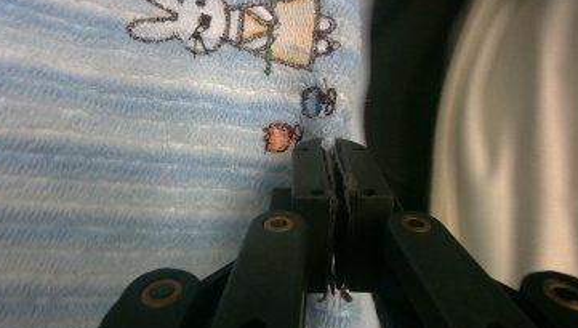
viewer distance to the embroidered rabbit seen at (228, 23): 4.2 inches
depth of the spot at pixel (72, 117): 3.8 inches
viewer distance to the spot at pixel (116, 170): 4.0 inches
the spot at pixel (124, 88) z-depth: 3.9 inches
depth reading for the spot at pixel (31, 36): 3.7 inches
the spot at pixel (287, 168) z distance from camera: 4.8 inches
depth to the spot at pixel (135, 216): 4.0 inches
